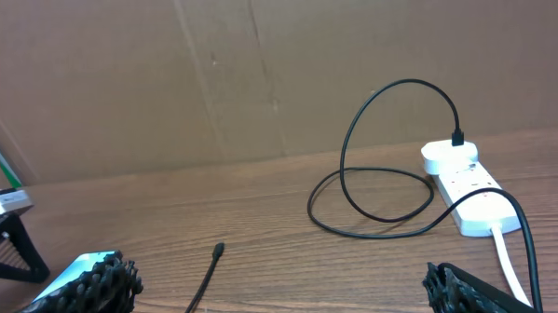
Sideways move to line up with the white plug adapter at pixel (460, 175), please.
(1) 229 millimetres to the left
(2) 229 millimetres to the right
2
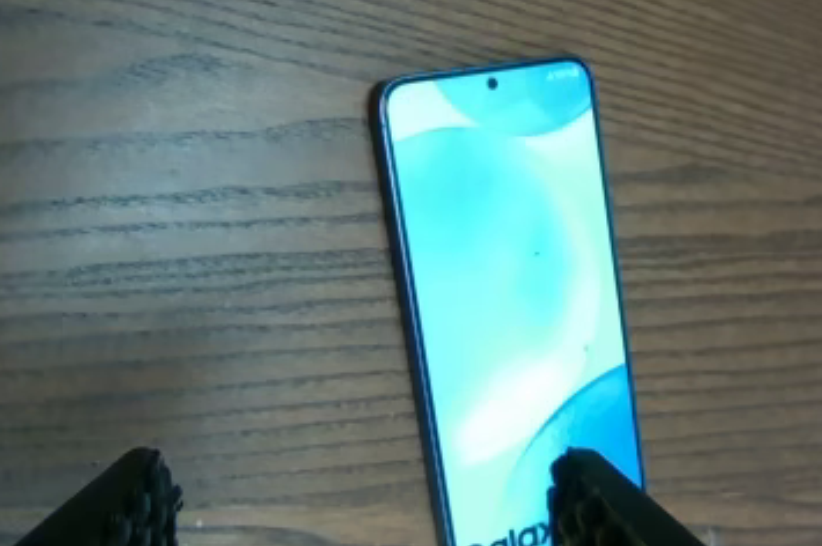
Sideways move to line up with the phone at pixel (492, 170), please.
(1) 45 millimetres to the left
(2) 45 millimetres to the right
2
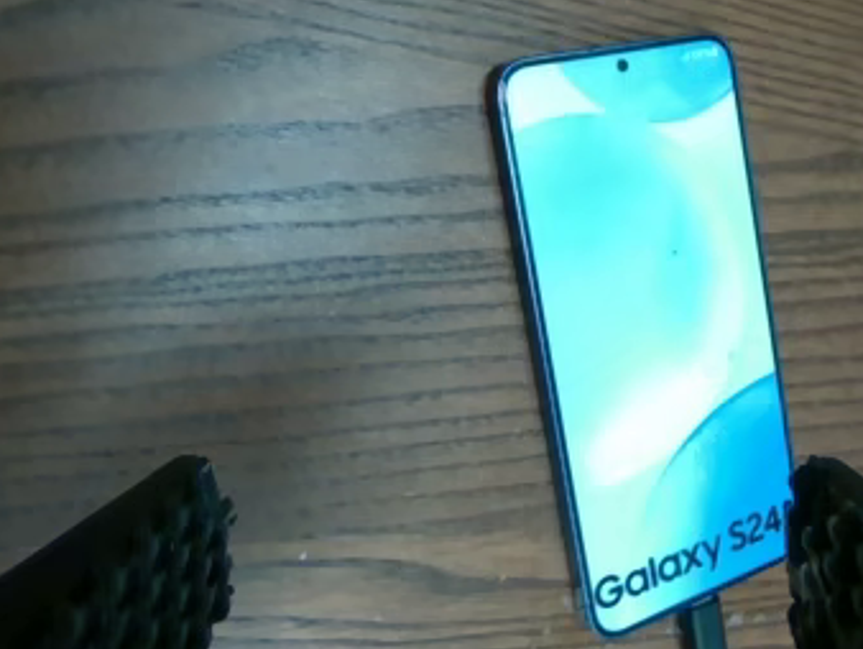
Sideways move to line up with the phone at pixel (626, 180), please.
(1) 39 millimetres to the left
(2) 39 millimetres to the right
2
